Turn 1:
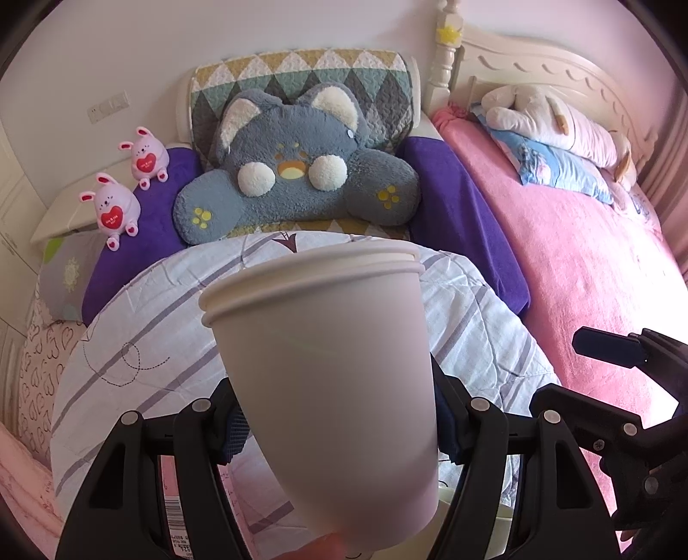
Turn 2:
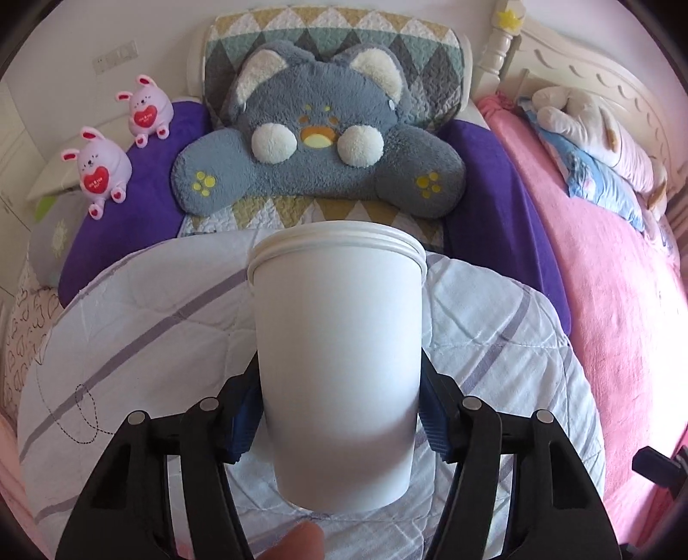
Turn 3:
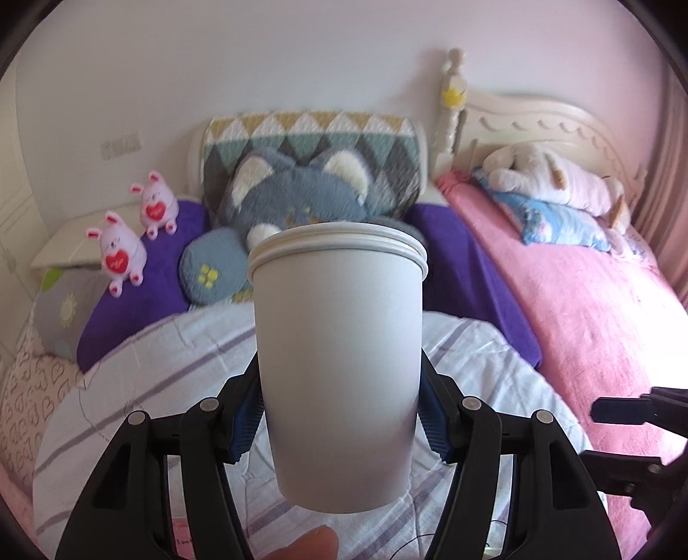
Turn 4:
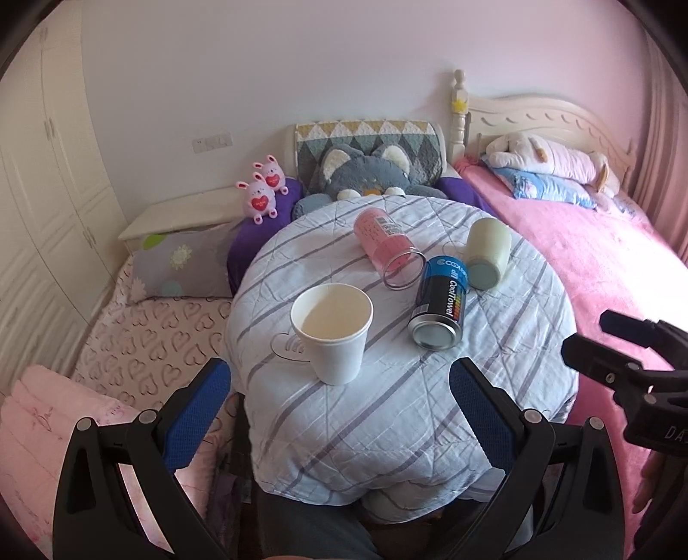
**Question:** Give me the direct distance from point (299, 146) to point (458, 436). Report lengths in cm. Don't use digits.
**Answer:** One hundred twenty-one centimetres

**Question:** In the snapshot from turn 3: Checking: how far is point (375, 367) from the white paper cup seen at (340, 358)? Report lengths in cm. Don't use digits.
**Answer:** One centimetre

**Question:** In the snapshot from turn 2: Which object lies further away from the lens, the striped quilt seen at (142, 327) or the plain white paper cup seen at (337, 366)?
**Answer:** The striped quilt

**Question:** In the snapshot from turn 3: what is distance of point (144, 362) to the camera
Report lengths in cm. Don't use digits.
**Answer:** Eighteen centimetres

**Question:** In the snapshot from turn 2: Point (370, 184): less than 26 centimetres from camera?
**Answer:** No

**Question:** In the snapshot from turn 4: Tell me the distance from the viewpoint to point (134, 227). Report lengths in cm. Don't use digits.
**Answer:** One hundred twenty-six centimetres

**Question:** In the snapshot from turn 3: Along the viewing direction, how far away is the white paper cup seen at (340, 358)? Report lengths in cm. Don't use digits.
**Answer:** Seven centimetres

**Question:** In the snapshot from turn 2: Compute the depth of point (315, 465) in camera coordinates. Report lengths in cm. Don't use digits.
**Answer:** Seven centimetres

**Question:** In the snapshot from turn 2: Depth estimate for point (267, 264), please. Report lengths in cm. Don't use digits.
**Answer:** Eight centimetres

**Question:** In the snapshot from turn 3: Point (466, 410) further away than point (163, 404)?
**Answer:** No

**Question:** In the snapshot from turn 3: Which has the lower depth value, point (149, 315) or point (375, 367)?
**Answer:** Point (375, 367)

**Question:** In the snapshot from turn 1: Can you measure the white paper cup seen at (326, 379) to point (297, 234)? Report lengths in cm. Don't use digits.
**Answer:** Twenty-three centimetres

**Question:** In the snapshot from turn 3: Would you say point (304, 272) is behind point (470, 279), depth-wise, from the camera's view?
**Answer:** No

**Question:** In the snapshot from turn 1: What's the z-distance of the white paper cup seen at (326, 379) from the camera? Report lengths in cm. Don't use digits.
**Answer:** Five centimetres

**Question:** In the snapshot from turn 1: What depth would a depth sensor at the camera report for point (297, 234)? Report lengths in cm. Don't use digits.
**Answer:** Twenty-six centimetres

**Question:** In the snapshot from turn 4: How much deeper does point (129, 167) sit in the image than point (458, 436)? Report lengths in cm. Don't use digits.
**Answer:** One hundred five centimetres

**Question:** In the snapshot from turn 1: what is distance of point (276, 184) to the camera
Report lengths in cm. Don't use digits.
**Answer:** Sixty-two centimetres

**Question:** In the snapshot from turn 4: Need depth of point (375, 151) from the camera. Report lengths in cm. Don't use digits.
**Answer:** One hundred one centimetres

